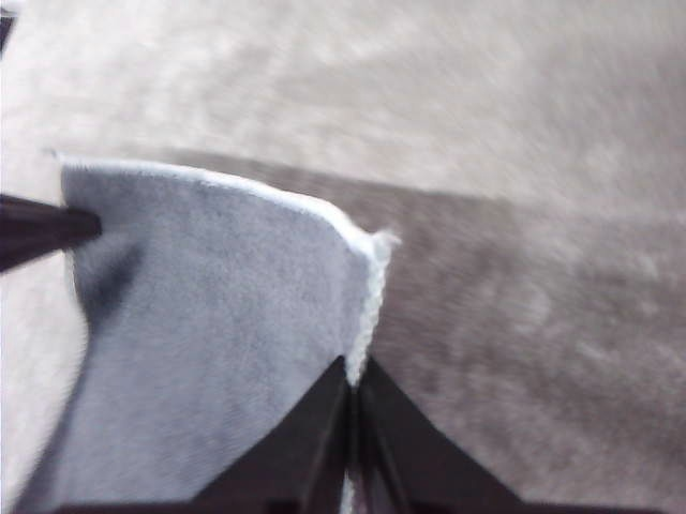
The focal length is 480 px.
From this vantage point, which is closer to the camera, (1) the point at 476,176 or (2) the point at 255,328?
(1) the point at 476,176

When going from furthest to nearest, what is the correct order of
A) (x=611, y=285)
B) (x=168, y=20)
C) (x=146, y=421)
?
(x=168, y=20), (x=146, y=421), (x=611, y=285)

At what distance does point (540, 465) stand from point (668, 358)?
41 millimetres

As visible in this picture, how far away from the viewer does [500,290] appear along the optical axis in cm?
14.6

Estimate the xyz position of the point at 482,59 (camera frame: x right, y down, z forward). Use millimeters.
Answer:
(46, -69, 172)

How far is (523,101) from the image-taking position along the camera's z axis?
15.8cm

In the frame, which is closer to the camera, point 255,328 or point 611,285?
point 611,285

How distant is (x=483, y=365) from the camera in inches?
5.61

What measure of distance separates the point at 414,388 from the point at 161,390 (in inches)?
5.45

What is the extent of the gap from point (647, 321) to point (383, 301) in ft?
0.263

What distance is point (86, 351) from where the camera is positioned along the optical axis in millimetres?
291

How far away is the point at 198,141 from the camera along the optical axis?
28.0 centimetres

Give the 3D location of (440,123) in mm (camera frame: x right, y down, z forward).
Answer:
(32, -48, 176)

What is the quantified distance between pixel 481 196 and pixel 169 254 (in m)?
0.161

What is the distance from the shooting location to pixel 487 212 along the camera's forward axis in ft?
0.509

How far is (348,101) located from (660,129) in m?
0.120

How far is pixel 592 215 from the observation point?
135 mm

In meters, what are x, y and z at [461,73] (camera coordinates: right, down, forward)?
(0.040, -0.066, 0.176)

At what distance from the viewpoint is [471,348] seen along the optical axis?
0.146m

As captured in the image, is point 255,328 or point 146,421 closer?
point 255,328

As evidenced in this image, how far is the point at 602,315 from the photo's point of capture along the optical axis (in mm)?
127

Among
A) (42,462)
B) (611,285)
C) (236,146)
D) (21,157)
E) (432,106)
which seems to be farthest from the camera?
(21,157)

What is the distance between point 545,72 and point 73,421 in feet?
0.970
